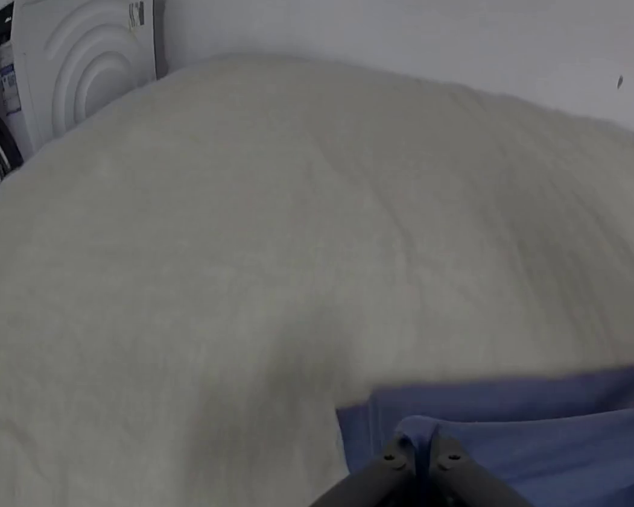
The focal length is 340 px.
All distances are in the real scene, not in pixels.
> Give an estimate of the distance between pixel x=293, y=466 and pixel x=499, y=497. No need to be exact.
13 cm.
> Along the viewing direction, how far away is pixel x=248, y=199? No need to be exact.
34 cm.
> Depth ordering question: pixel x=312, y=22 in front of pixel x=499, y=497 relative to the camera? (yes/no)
No.
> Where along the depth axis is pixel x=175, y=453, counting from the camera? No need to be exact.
16 cm.
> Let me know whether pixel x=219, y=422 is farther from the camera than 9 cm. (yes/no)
Yes.
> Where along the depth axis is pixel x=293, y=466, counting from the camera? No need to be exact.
16 cm.
